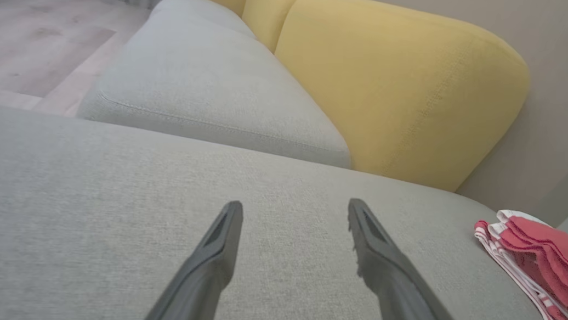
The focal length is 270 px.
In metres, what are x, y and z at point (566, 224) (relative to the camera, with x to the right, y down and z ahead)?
(0.815, 0.183, 0.697)

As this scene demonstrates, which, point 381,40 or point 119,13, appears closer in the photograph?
point 381,40

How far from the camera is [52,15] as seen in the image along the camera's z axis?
1.796 metres

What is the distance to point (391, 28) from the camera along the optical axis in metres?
0.700

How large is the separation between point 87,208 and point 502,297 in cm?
41.7

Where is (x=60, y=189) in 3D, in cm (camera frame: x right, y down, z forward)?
(-17.1, 2.2, 20.5)

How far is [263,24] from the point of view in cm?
174.2

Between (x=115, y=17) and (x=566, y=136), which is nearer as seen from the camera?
(x=566, y=136)

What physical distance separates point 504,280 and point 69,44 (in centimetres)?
199.6

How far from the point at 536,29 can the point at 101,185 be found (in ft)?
3.180

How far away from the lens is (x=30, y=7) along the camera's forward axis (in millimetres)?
1787

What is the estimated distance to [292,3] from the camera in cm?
147.2

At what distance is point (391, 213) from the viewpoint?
34.3 cm

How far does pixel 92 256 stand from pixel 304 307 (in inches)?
5.66

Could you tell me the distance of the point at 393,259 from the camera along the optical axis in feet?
0.232

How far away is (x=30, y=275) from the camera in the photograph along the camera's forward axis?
14.4 centimetres

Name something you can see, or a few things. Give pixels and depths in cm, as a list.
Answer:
- yellow back cushion (398, 86): 61.9 cm
- garment (556, 272): 27.6 cm

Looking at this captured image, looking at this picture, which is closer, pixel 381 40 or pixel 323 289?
pixel 323 289
